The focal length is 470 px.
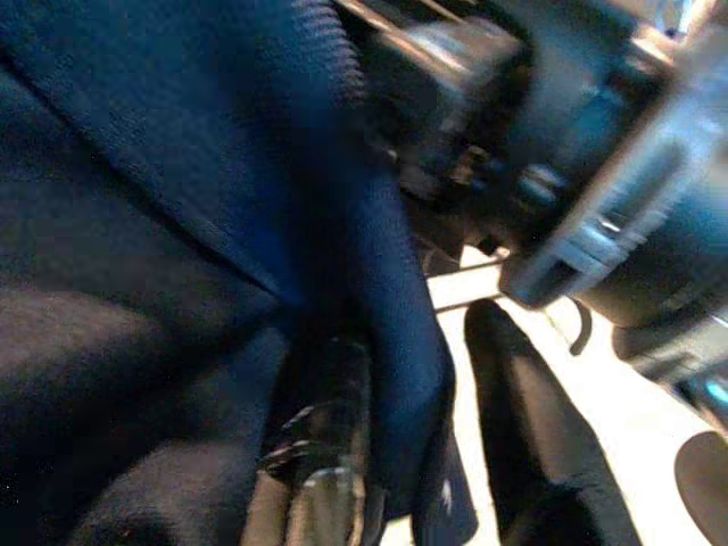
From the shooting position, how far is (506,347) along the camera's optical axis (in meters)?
0.08

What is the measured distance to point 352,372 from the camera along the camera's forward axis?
7.6cm

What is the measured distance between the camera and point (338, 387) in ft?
0.24

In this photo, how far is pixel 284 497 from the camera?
0.06 m

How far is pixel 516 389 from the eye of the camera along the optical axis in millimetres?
74

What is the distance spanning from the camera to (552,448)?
6.4 centimetres

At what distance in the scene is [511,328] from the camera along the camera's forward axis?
8.4 centimetres

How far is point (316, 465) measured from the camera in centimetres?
6.2

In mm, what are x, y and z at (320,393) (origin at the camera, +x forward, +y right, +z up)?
(72, -8, -19)

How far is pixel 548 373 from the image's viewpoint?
0.08 m

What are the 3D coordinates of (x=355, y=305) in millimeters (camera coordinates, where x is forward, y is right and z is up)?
(83, -2, -6)

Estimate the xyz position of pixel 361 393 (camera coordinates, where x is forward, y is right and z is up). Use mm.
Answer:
(72, -1, -19)
